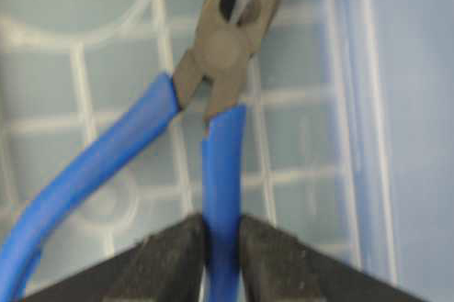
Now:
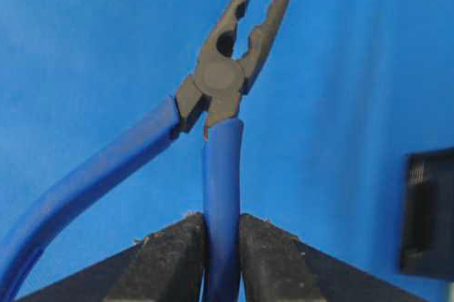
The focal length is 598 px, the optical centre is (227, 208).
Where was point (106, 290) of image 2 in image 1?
on the gripper
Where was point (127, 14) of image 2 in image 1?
out of view
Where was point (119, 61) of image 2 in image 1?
out of view
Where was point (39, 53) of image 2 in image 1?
out of view
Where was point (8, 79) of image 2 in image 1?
out of view
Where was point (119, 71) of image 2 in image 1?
out of view
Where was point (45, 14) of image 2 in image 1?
out of view
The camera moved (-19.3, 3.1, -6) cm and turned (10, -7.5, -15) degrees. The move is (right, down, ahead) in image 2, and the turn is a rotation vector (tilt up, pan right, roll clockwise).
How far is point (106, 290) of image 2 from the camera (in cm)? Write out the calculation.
Match in image 1: it moves with the camera, so can't triangulate
Estimated depth ≈ 9.4 cm
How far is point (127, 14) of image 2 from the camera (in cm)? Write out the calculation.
Match in image 1: out of view, so can't triangulate
Estimated depth ≈ 26.3 cm
